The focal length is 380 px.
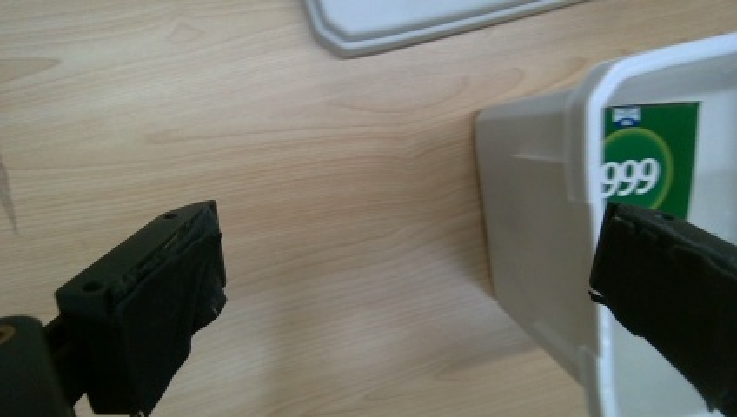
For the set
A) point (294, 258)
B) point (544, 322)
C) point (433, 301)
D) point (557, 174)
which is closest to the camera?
point (557, 174)

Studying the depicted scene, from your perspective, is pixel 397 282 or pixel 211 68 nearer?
pixel 211 68

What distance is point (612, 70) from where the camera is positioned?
0.14 meters

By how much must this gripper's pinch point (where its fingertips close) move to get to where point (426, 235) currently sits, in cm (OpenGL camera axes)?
(3.3, -1.2, -16.6)

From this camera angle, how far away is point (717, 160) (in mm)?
308

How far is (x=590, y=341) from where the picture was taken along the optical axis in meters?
0.18

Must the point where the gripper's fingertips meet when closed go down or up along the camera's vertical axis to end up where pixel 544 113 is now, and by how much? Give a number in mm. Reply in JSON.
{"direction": "up", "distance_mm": 52}

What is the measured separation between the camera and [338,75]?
0.816ft

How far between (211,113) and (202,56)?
35mm

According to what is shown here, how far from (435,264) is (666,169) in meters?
0.15

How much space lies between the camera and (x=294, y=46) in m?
0.24

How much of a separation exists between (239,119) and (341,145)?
6.8 cm

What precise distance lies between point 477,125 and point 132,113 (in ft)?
0.73

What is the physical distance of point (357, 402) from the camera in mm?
297

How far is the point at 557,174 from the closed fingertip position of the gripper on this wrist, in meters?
0.10

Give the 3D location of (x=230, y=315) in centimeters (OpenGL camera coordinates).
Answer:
(-9.8, -7.5, -26.6)

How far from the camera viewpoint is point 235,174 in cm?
25.0

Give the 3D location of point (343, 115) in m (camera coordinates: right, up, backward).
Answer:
(-0.017, 0.063, -0.254)

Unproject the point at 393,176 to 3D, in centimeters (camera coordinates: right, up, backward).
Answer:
(1.8, 2.3, -26.7)

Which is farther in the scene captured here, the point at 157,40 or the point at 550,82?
the point at 550,82

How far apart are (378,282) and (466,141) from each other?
12.1 centimetres

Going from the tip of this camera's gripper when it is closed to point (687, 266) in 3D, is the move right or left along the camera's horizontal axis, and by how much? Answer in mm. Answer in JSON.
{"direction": "right", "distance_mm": 49}

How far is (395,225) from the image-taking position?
27.4 cm

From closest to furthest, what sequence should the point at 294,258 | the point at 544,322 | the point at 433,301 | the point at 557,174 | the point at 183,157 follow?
the point at 557,174, the point at 544,322, the point at 183,157, the point at 294,258, the point at 433,301

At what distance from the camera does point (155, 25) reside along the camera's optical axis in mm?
226

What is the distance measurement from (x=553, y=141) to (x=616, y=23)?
175 mm

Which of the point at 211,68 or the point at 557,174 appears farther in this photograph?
the point at 211,68
